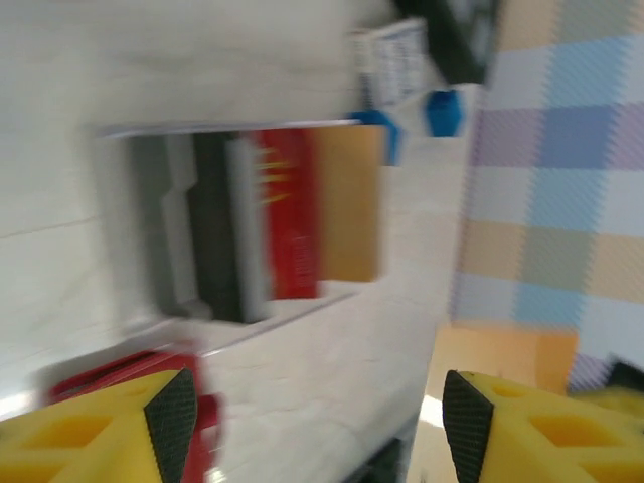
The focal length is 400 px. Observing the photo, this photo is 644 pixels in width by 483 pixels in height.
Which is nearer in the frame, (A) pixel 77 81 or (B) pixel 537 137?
(A) pixel 77 81

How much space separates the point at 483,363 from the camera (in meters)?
0.135

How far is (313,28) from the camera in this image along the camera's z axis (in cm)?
27.2

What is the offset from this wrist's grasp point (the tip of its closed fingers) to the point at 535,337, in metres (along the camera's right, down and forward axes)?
(0.075, -0.002, 0.043)

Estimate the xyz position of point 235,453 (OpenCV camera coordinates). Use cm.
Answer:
(-5.6, 14.6, 27.2)

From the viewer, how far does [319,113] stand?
0.290m

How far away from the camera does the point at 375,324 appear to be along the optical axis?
0.412m

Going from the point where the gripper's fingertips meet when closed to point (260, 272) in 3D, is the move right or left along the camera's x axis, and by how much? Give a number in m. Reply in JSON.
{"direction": "left", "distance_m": 0.027}

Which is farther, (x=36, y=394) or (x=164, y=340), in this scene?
(x=164, y=340)

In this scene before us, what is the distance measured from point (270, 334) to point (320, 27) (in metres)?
0.221

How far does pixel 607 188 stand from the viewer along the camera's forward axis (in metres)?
0.538

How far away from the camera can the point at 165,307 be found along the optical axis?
201 mm

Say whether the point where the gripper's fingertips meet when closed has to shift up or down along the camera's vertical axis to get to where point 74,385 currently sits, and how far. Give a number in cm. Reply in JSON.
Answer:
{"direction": "down", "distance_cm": 2.9}

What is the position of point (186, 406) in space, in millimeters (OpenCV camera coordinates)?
(-29, 36, 87)

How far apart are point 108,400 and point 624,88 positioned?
0.676m

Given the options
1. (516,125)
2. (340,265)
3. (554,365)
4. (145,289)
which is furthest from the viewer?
(516,125)

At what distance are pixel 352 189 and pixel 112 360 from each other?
0.150 metres

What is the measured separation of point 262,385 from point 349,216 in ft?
0.479

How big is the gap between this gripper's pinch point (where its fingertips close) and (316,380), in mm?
260

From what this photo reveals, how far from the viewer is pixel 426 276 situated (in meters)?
0.503

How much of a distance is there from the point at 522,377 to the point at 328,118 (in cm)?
22.5

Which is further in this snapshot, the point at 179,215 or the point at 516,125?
the point at 516,125

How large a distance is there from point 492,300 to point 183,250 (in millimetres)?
573

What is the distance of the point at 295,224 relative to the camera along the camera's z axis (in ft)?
0.655

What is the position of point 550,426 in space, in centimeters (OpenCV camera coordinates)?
(4.2, 3.3, 6.9)

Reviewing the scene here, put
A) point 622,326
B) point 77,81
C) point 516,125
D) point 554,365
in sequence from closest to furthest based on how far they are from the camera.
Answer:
point 554,365, point 77,81, point 622,326, point 516,125

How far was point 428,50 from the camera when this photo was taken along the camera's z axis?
0.407 m
